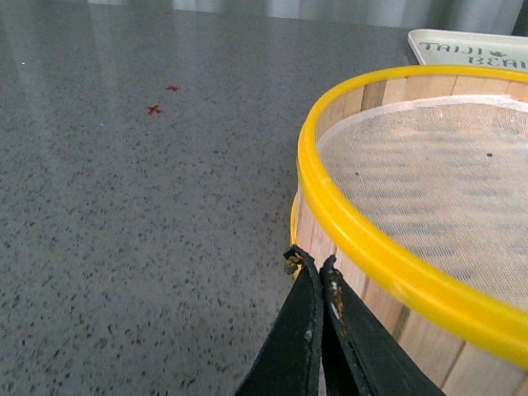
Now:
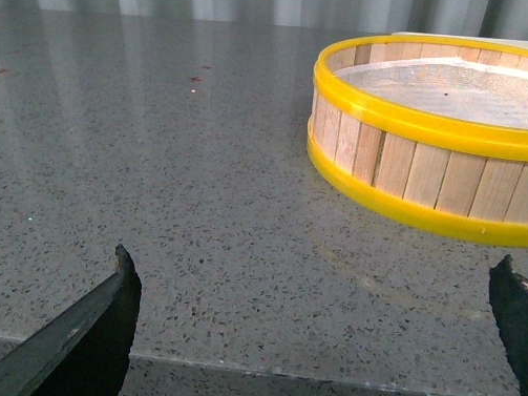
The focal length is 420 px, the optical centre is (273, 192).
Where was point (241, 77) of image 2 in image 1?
[216, 102]
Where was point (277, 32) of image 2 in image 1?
[271, 25]
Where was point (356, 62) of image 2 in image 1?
[364, 106]
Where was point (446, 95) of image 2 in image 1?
[490, 156]
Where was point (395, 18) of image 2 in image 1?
[412, 9]
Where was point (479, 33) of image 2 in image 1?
[511, 28]
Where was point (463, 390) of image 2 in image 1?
out of view
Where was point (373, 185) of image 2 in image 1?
hidden
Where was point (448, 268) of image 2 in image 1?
out of view
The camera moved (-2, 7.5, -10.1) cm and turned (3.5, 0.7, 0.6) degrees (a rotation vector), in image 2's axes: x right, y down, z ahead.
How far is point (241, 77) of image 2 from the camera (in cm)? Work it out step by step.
In image 1: (216, 102)
Lens distortion: small
With the camera's turn undone = (216, 102) rotated by (-3.5, -0.7, -0.6) degrees = (211, 129)
Parallax in y = 129 − 77 = 52 px
Pixels from centre = 129 − 192 = -63 px
Depth = (focal length × move down − pixels from centre × move ahead) / parallax = (420 × 7.5 − (-63) × (-10.1)) / 52 = (3150 − 636.3) / 52 = 2513.7 / 52 = 48.3 cm
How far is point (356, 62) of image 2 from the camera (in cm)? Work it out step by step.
In image 1: (364, 106)
Lens distortion: small
With the camera's turn undone = (364, 106) rotated by (-3.5, -0.7, -0.6) degrees = (357, 132)
Parallax in y = 132 − 62 = 70 px
Pixels from centre = 132 − 192 = -60 px
Depth = (focal length × move down − pixels from centre × move ahead) / parallax = (420 × 7.5 − (-60) × (-10.1)) / 70 = (3150 − 606) / 70 = 2544 / 70 = 36.3 cm
